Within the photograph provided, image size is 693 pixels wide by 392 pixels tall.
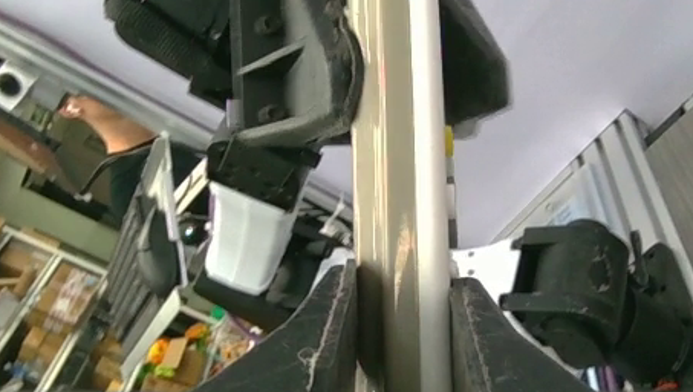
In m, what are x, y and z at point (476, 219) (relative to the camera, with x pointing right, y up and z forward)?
(0.166, -0.030, 0.827)

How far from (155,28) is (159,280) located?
0.448 meters

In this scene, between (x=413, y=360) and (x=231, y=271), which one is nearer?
(x=413, y=360)

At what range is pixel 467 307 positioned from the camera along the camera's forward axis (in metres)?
0.115

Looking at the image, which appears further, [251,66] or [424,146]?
[251,66]

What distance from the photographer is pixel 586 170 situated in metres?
0.715

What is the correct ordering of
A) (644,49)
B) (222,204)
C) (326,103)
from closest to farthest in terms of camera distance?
(326,103) → (222,204) → (644,49)

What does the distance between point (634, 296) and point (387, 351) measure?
0.377 m

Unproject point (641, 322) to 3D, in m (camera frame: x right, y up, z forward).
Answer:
(0.207, -0.089, 0.442)

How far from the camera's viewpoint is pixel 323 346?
9.8cm

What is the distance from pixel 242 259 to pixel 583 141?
43.2 cm

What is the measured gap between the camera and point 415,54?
13.6 centimetres

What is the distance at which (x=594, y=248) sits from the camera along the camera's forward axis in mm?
426

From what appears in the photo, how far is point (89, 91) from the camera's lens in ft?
2.460

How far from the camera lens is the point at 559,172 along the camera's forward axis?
76.6cm

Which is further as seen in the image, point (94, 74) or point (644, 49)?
point (94, 74)

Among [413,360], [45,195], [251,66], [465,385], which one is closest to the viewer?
[465,385]

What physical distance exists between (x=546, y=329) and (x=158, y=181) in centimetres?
49.2

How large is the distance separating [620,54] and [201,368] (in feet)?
12.106

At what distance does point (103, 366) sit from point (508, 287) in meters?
3.905

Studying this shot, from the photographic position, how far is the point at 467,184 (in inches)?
31.29

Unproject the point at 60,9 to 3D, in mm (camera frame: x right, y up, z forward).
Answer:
(-291, 191, 719)

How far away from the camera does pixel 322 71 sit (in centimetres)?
16.9
